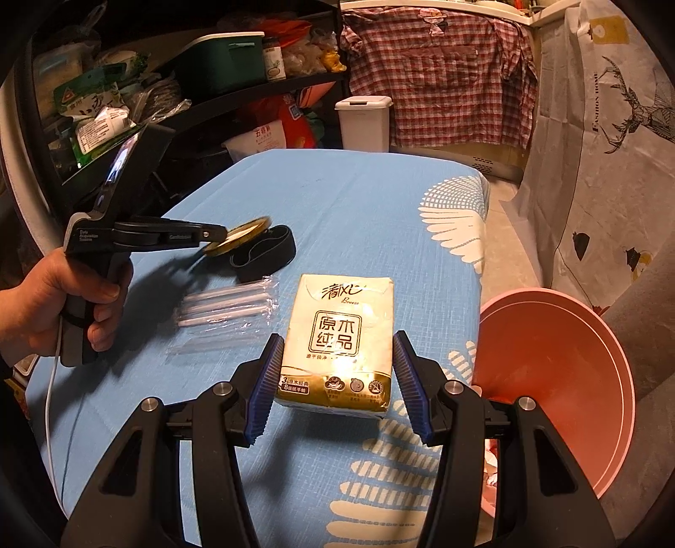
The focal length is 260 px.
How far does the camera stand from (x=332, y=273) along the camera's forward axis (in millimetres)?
230

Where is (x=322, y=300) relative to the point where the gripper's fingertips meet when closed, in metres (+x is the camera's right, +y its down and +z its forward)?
(-0.009, -0.024, 0.001)

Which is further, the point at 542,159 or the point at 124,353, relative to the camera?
the point at 542,159

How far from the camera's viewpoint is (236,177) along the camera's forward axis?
42.7 centimetres

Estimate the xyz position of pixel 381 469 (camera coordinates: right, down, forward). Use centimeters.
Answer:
(2.5, 10.9, 11.5)

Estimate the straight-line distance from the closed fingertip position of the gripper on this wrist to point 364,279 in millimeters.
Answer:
38

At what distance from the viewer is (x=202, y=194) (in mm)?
396

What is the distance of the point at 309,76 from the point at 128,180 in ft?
2.65

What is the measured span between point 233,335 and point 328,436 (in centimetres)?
10.8

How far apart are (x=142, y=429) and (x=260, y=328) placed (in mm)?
147

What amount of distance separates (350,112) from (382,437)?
99.9 cm

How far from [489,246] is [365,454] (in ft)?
2.50

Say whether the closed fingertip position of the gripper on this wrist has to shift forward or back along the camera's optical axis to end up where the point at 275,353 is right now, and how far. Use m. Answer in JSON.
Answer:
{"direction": "back", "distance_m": 0.029}

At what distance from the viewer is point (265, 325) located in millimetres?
197

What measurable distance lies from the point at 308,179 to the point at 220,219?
145 mm

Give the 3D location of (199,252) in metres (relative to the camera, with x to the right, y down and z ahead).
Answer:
(-0.162, -0.028, 0.274)

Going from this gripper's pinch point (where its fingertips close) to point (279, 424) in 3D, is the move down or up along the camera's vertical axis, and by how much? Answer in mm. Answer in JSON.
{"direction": "down", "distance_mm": 57}

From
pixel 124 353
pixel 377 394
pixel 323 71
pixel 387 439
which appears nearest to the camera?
pixel 377 394

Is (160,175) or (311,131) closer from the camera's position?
(160,175)

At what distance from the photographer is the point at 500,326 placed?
0.811ft

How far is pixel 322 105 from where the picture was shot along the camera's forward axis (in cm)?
98.2

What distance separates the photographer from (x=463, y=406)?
0.06 meters

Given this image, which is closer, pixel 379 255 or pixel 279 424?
pixel 279 424

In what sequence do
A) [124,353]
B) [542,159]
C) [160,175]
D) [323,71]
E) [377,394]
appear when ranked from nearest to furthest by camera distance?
[377,394]
[124,353]
[160,175]
[542,159]
[323,71]

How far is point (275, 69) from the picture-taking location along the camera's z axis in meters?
0.55

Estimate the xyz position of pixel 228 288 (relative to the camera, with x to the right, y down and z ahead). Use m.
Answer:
(-0.102, 0.012, 0.227)

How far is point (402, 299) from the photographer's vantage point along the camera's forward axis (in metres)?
0.20
